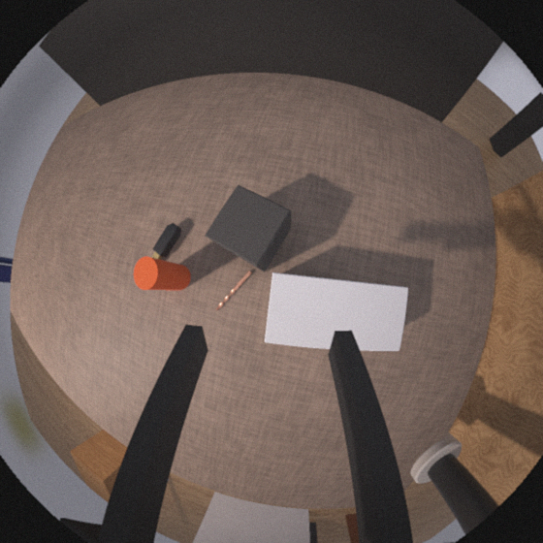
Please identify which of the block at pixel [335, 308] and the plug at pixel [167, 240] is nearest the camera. The block.
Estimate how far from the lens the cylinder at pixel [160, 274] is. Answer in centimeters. 14.1 centimeters.
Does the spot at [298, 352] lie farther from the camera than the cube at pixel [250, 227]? Yes.
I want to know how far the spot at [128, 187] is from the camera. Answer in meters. 0.214 meters.
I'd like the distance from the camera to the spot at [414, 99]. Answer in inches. 10.7 inches.
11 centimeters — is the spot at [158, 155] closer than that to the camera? No.
